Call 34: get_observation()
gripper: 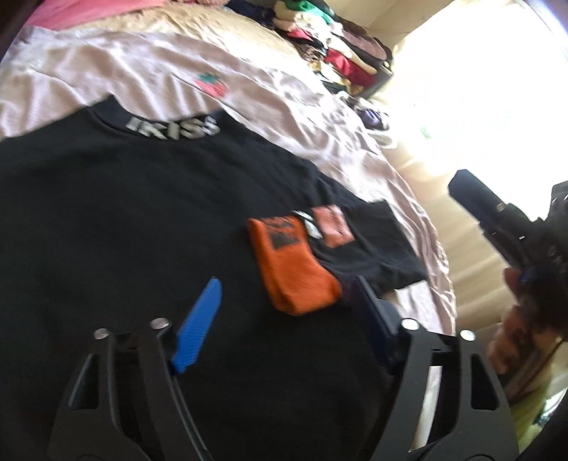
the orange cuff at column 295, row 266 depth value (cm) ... 18
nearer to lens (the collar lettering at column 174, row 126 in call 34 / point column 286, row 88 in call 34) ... collar lettering at column 174, row 126 in call 34
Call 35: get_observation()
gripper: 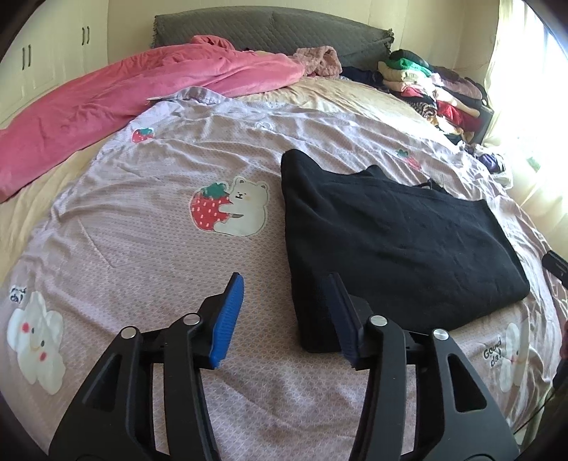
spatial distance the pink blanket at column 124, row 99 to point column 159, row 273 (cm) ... 59
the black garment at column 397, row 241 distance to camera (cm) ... 20
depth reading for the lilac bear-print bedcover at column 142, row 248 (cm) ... 19
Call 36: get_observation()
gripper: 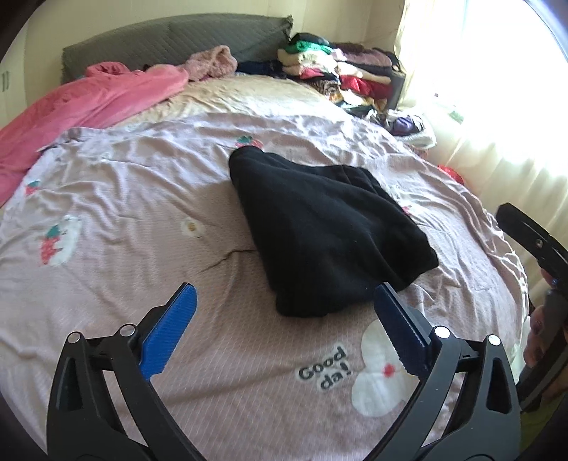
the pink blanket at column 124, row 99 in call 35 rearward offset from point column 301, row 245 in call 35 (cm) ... 23
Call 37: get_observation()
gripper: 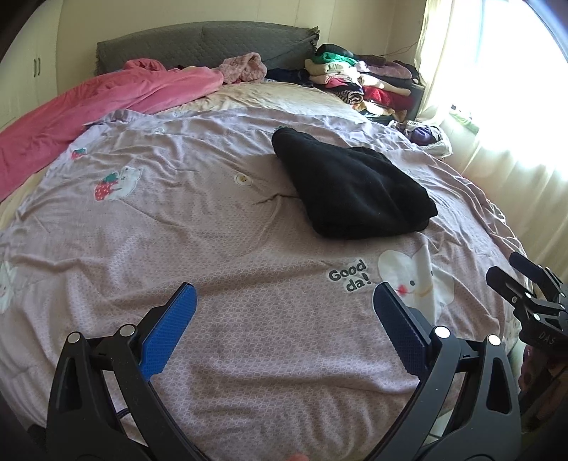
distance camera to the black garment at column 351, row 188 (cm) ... 23
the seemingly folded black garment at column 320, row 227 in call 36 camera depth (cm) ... 19
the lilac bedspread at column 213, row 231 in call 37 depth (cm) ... 24
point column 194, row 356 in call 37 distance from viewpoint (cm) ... 14
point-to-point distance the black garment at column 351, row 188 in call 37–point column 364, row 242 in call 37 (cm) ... 7
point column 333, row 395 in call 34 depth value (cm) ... 14
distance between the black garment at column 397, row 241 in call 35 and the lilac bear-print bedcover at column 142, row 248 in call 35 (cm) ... 26
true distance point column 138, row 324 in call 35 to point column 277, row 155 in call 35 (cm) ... 28
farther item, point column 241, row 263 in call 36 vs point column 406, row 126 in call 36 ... point column 406, row 126 in call 36
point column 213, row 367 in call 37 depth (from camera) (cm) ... 14
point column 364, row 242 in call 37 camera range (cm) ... 25
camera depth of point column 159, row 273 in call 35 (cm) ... 17
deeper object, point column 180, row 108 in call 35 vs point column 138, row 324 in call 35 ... point column 180, row 108 in call 35
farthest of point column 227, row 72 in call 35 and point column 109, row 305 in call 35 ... point column 227, row 72 in call 35
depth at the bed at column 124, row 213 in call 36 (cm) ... 24
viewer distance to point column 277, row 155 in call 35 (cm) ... 31
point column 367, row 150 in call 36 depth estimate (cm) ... 48
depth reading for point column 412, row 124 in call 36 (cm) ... 125
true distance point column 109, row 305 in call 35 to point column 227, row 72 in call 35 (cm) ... 77
